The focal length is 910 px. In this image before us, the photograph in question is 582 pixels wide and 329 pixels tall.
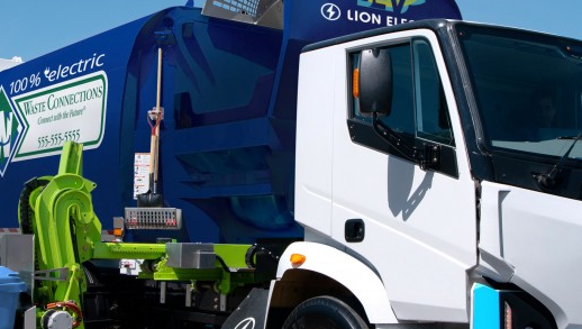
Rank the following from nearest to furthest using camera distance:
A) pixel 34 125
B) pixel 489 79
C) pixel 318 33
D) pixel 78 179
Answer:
pixel 489 79 < pixel 318 33 < pixel 78 179 < pixel 34 125

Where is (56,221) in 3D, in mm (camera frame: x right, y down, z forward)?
(-1858, 454, 7198)

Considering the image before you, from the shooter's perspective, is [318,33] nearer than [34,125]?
Yes

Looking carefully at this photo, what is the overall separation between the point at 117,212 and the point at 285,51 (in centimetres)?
254

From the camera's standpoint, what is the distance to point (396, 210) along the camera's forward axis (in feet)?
16.6

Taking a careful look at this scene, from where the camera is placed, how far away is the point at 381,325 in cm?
503

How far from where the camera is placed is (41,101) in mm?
9412

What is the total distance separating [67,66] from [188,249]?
10.0 feet

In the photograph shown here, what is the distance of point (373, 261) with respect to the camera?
5181 mm

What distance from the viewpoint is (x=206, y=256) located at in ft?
21.9

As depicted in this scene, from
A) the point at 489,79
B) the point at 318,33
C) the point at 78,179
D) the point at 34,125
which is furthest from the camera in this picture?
the point at 34,125

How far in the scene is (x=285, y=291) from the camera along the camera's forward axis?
5.93m

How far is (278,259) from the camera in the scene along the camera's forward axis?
6.22m

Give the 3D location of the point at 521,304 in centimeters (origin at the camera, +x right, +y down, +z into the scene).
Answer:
(116, 70, 453)

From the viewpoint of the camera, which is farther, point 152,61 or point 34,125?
point 34,125

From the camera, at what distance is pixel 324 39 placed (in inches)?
246

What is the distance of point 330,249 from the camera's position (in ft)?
17.9

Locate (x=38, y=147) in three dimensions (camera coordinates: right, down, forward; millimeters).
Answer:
(-2583, -172, 9319)

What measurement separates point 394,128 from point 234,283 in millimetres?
2217

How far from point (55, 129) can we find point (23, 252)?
218 cm

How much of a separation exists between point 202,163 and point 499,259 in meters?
2.94

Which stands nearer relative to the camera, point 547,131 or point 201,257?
point 547,131

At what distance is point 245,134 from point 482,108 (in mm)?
2052
